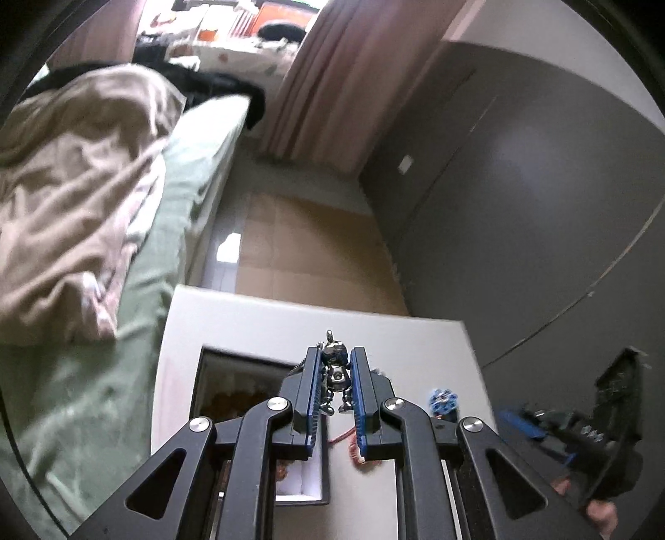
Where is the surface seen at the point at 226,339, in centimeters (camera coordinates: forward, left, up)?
(24.2, 11.1, -5.2)

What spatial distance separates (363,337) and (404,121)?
139.9cm

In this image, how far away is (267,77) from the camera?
1015mm

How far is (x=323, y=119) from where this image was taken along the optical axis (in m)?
1.221

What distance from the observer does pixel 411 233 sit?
1098 millimetres

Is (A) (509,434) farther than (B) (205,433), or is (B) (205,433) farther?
(A) (509,434)

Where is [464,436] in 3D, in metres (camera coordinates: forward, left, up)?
(0.059, -0.038, -0.043)

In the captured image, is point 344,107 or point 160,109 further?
point 344,107

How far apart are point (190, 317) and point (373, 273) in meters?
0.940

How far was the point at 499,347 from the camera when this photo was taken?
63.8 centimetres

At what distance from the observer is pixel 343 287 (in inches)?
39.22

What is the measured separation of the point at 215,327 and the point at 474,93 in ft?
4.090

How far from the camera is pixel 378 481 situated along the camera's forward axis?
0.687ft

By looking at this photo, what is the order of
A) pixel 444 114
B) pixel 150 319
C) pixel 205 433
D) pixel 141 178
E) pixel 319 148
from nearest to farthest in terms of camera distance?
pixel 205 433, pixel 150 319, pixel 141 178, pixel 444 114, pixel 319 148

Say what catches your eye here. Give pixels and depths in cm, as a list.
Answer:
- white table [258,328]: 26.5 cm
- open black jewelry box [233,386]: 20.1 cm
- dark grey wall [540,208]: 54.0 cm
- small silver figure pendant [335,376]: 11.7 cm

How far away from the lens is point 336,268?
104.2cm

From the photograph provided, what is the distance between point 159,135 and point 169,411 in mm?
488

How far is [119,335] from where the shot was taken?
0.619 ft
